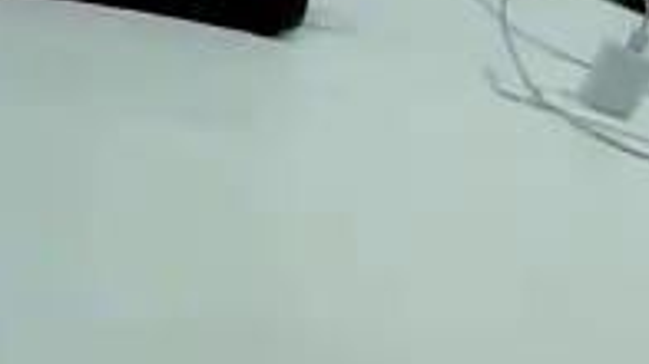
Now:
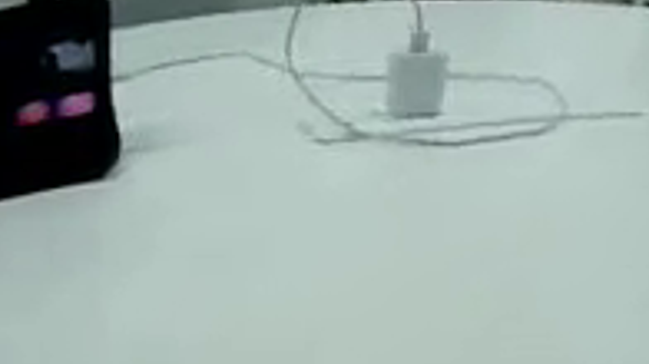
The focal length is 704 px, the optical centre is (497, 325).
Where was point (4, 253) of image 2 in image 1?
[146, 64]
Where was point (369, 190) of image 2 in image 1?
[535, 160]
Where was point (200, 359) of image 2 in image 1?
[301, 245]
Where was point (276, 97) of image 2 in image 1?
[473, 39]
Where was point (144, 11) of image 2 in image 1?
out of view
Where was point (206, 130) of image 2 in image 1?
[394, 39]
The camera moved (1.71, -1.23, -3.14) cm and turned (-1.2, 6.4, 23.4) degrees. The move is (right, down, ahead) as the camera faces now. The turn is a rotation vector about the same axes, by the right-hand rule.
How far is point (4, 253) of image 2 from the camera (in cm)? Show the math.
Match in image 1: (146, 64)
Lens distortion: too large to triangulate
Depth ≈ 34.0 cm
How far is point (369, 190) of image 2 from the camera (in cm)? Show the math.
Match in image 1: (535, 160)
Lens distortion: small
Without the rotation = (535, 160) rotated by (1.2, -6.4, -23.4) degrees = (386, 158)
Disparity in y = 158 − 190 = -32 px
Pixels from centre = 158 − 325 = -167 px
Depth = (focal length × move down − pixels from centre × move ahead) ÷ disparity = (704 × (-1.23) − (-167) × (-3.14)) ÷ (-32) = (-865.92 − 524.38) ÷ (-32) = -1390.3 ÷ (-32) = 43.4 cm
